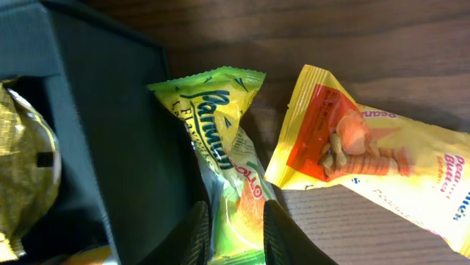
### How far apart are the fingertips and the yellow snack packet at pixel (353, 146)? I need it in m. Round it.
0.07

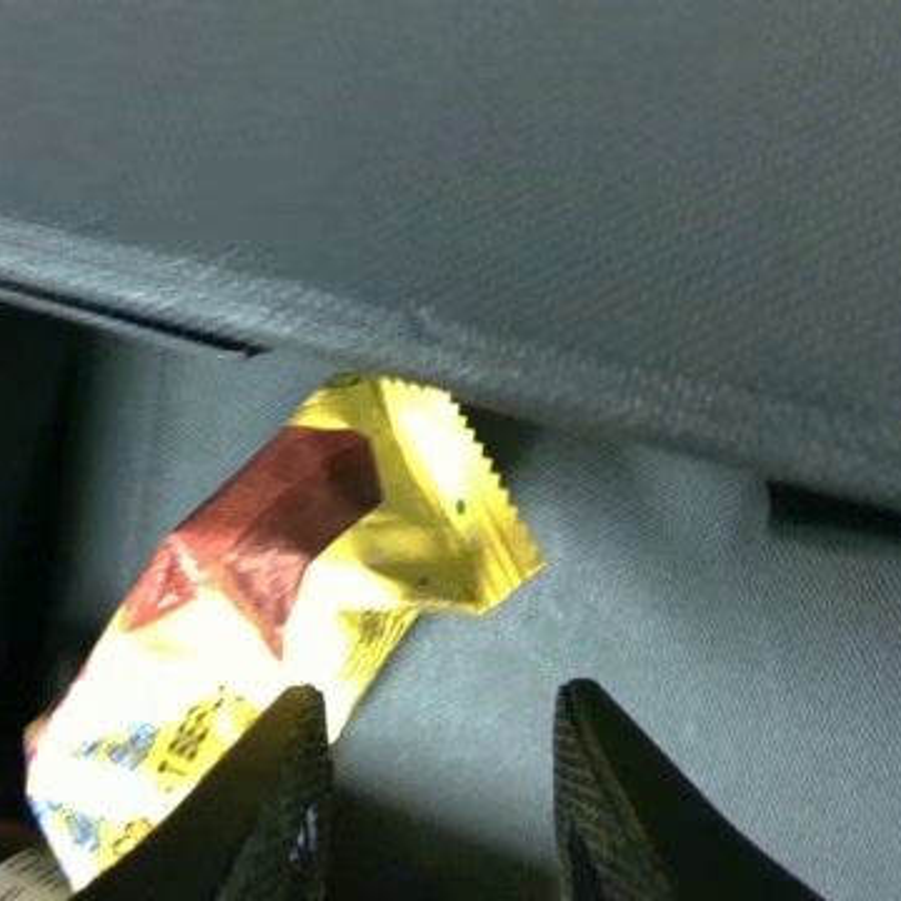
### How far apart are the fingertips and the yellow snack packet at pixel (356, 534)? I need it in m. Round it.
0.03

